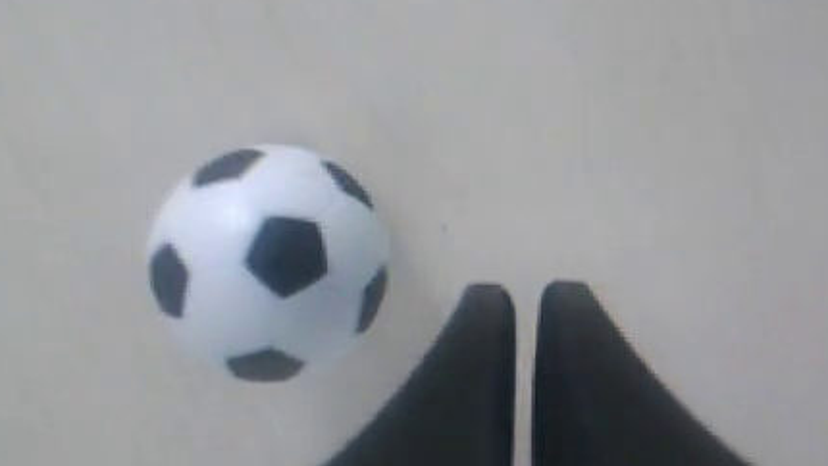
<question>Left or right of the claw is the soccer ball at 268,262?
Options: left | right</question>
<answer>left</answer>
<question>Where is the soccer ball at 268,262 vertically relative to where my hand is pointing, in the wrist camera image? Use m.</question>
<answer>up by 0.013 meters</answer>
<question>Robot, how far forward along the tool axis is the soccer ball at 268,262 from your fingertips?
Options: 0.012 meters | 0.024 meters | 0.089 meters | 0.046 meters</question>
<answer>0.012 meters</answer>
